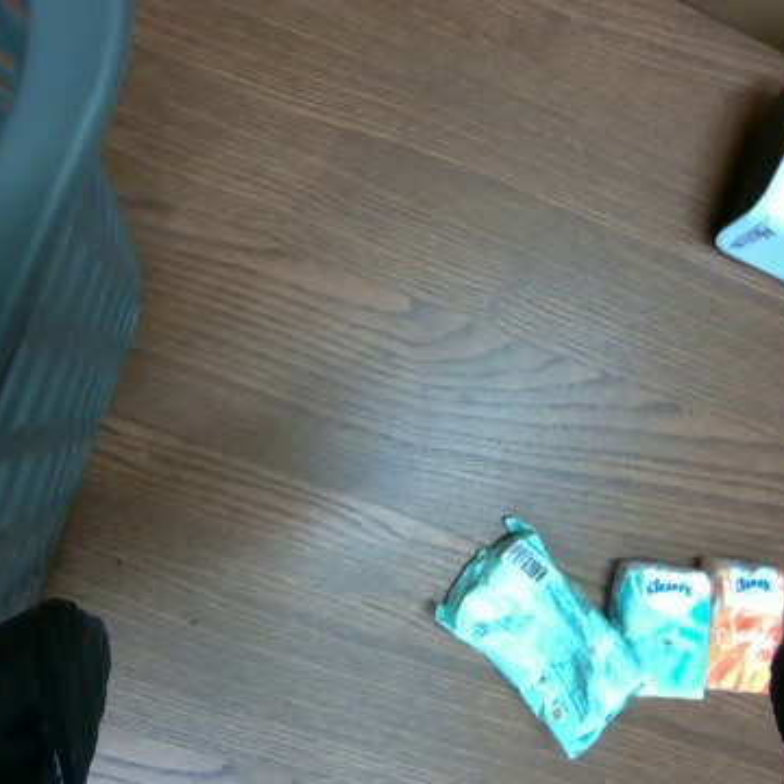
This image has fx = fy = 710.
If the gripper wants to steer clear of the barcode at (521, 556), which way should it move laterally? Answer: Left
If the snack bag at (748, 586) were picked up and set down at the teal packet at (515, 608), which way would it have moved across the image: left or right? Answer: Left
